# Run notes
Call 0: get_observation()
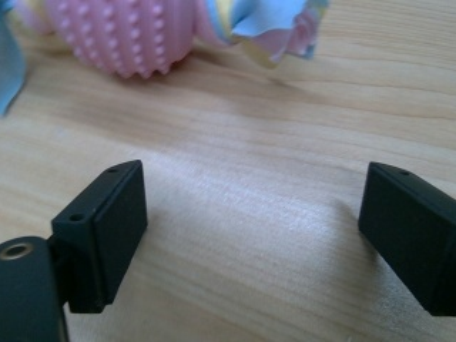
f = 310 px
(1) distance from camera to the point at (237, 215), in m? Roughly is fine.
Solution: Judging by eye, the point at (237, 215) is 0.11 m from the camera.
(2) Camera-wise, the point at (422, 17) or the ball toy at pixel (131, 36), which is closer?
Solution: Weighing the point at (422, 17) against the ball toy at pixel (131, 36) for camera distance, the nearer is the ball toy at pixel (131, 36).
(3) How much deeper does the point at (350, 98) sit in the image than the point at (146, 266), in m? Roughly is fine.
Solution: The difference in camera distance, the point at (350, 98) minus the point at (146, 266), is 0.03 m.
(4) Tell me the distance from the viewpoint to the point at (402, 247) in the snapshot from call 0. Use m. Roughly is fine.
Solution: The point at (402, 247) in the snapshot from call 0 lies at roughly 0.08 m from the camera.
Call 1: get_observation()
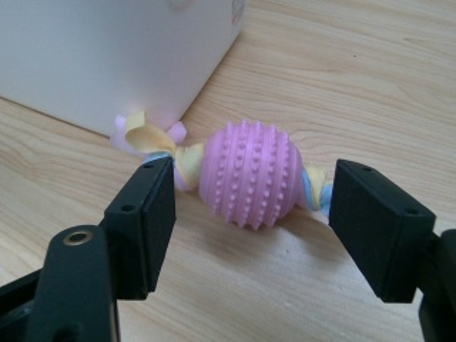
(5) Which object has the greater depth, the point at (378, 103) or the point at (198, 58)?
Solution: Between the point at (378, 103) and the point at (198, 58), the one lying at greater depth is the point at (378, 103).
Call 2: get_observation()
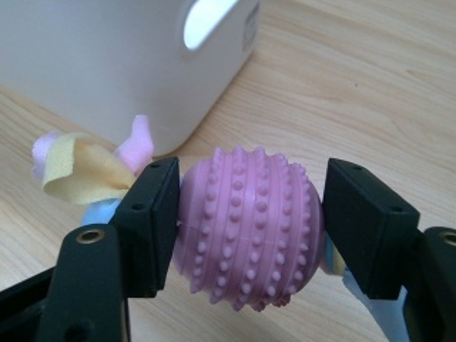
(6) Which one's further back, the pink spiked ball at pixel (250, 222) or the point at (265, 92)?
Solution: Given the pink spiked ball at pixel (250, 222) and the point at (265, 92), the farther one from the lens is the point at (265, 92).
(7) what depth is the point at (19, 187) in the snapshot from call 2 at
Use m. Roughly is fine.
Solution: From where the picture was taken, the point at (19, 187) in the snapshot from call 2 is about 0.23 m away.
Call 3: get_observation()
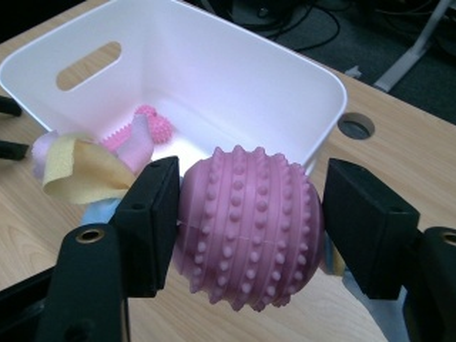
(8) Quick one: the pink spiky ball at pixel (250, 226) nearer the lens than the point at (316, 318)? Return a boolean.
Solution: true
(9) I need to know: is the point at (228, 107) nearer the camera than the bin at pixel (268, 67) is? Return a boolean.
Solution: false
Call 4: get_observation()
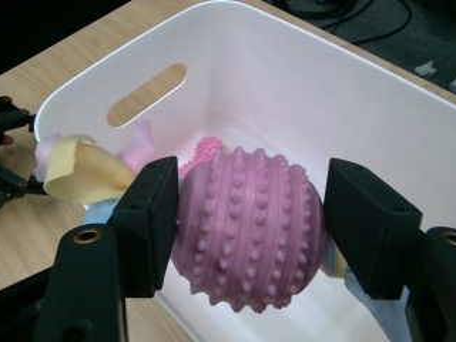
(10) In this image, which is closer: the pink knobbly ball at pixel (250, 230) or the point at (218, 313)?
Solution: Looking at the pink knobbly ball at pixel (250, 230) and the point at (218, 313), what sits nearer the lens is the pink knobbly ball at pixel (250, 230).
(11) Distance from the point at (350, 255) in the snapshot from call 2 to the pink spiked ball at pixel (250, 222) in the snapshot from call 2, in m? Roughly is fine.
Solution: Taking depth into account, the pink spiked ball at pixel (250, 222) in the snapshot from call 2 and the point at (350, 255) in the snapshot from call 2 are 0.03 m apart.
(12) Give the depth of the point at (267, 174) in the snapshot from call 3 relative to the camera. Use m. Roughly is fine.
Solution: The camera sees the point at (267, 174) in the snapshot from call 3 at a depth of 0.10 m.
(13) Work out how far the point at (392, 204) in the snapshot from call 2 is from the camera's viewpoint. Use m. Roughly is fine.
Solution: The distance from the camera to the point at (392, 204) in the snapshot from call 2 is 0.08 m.
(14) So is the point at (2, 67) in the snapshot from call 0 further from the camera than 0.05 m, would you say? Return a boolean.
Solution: true
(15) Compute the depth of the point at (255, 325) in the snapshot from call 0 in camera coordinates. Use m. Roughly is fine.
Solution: The estimated depth of the point at (255, 325) in the snapshot from call 0 from the camera is 0.09 m.
